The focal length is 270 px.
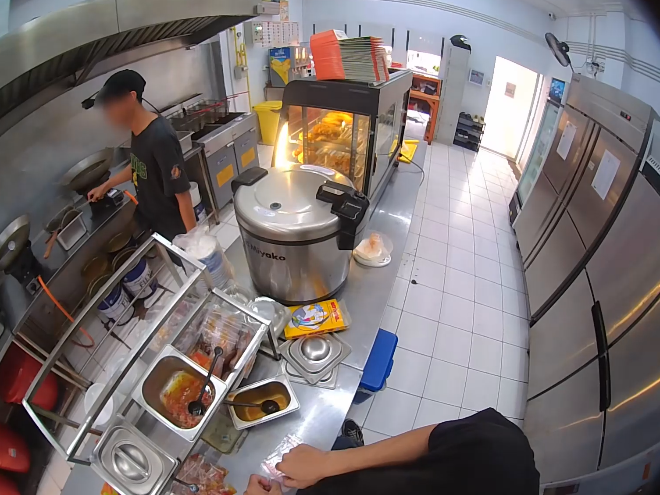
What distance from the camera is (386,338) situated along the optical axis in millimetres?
1193

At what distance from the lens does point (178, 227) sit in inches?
43.06

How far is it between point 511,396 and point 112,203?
311.5cm

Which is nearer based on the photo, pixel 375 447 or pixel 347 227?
pixel 375 447

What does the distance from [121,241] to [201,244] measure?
1729 mm

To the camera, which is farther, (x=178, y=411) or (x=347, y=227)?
(x=347, y=227)

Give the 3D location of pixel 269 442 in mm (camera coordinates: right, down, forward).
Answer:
(-157, 548, 593)

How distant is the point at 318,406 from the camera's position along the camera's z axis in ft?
2.240

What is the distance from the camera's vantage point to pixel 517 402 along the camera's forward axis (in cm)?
135.1

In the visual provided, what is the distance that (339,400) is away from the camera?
70.1 cm

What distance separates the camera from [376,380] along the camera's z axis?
1.081 metres

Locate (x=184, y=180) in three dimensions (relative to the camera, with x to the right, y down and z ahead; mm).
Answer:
(-610, -290, 997)

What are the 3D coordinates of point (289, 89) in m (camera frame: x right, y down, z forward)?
(-0.141, -0.601, 0.883)

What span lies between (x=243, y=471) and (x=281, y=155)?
1151 millimetres

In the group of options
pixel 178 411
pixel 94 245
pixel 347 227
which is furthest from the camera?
pixel 94 245

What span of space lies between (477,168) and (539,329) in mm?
3219

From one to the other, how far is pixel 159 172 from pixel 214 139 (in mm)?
1419

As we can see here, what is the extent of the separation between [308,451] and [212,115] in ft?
8.762

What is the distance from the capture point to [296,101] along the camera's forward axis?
90.3cm

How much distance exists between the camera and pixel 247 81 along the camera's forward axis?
9.496 ft

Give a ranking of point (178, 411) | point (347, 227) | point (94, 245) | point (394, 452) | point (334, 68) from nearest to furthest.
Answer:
point (394, 452)
point (178, 411)
point (347, 227)
point (334, 68)
point (94, 245)

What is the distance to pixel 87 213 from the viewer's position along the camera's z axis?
1.356 meters

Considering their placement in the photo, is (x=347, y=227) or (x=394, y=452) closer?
(x=394, y=452)
